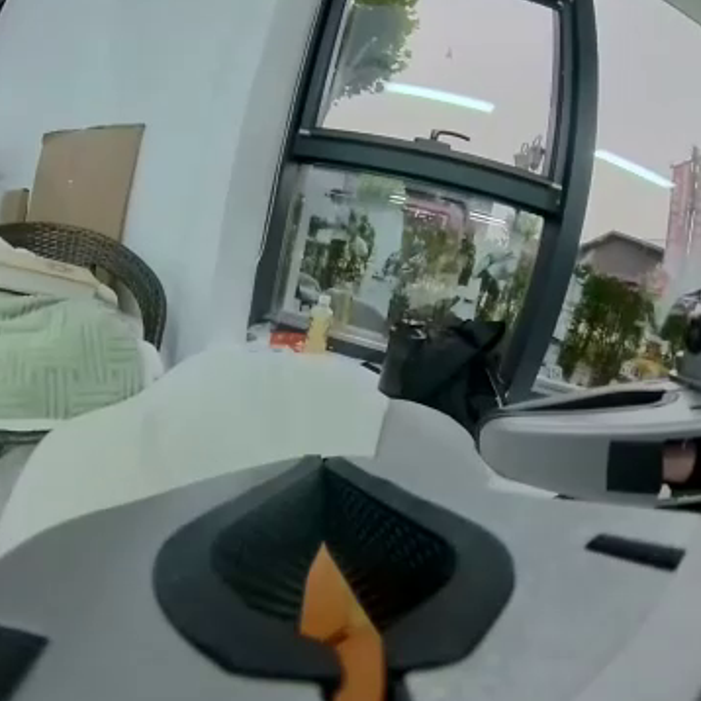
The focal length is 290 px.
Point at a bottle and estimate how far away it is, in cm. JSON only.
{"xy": [318, 320], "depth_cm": 79.6}
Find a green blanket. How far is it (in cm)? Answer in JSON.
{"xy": [79, 371], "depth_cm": 37.9}
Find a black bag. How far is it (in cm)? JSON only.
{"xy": [435, 369], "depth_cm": 65.2}
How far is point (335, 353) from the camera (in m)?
0.998
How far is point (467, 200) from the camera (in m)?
0.895
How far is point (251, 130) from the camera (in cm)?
68.6
